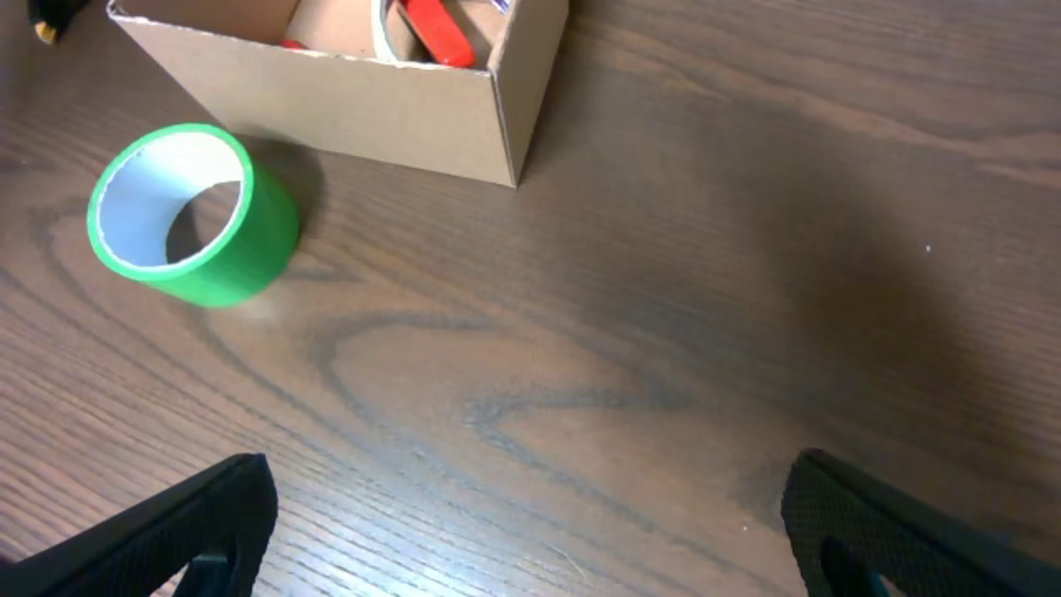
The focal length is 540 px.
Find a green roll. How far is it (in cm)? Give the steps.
Pixel: (189, 158)
Opposite edges: (121, 153), (260, 291)
Apparent span = √((260 − 121)² + (291 − 153)²) = 196 px
True span ≈ 10.0 cm
Depth = focal length × true span / apparent span = 540 × 10.0 / 196 = 27.6 cm
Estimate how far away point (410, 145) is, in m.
0.29
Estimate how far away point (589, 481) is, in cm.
26.3
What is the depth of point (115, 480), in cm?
28.1
